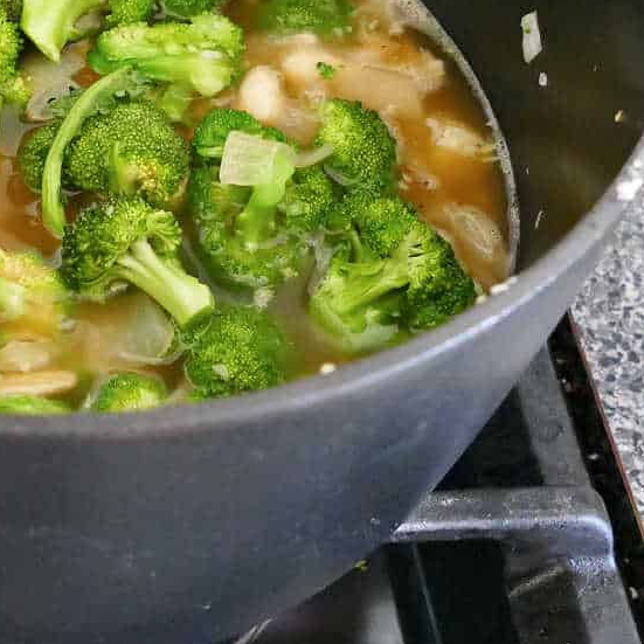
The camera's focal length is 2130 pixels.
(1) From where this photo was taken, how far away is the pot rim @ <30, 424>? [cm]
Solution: 37.3 centimetres
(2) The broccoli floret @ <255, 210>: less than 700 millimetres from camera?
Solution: yes
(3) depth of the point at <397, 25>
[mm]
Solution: 600 millimetres
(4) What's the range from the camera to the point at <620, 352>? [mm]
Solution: 525 millimetres
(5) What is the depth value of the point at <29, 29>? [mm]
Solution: 571 millimetres
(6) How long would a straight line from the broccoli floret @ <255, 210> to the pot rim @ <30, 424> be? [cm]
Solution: 16.6 centimetres
